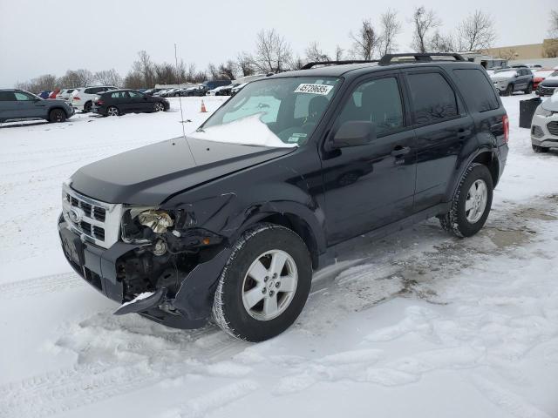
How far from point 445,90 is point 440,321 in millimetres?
2458

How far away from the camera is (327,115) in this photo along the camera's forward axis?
11.5ft

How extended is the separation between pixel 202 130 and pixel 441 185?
7.99 feet

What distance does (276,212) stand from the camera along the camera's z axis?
3102 millimetres

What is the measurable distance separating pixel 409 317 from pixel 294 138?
1.61 m

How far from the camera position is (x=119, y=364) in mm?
2947

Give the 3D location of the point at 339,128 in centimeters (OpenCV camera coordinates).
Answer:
(46, -61, 343)

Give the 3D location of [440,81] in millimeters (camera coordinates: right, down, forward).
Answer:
(1631, -1288, 4539)

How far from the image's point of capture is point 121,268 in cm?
275

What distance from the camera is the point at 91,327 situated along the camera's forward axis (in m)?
3.33

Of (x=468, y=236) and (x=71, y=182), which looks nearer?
(x=71, y=182)

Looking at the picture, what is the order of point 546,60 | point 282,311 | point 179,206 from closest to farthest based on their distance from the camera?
point 179,206, point 282,311, point 546,60

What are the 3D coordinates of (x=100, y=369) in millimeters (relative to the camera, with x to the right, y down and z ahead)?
(-1149, 1036, 2900)

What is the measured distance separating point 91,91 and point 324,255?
26.9 meters

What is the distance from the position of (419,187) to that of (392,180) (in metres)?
0.46

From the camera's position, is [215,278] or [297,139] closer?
[215,278]

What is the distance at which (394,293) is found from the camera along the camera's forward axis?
378 cm

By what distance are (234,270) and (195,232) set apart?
0.36 meters

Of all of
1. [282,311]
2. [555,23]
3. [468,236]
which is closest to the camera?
[282,311]

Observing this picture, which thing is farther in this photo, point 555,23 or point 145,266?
point 555,23

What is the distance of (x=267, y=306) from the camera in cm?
311

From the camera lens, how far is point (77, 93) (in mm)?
26344

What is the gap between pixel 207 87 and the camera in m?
55.3
